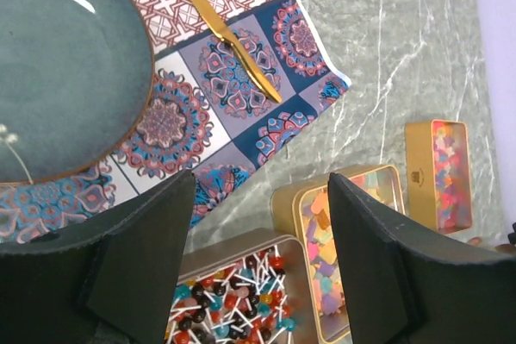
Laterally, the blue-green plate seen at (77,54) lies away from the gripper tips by 6.8 inches left.
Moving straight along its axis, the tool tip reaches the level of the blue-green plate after 6.6 inches.
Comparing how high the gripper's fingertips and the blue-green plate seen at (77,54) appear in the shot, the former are lower.
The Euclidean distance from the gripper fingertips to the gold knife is 11.5 inches.
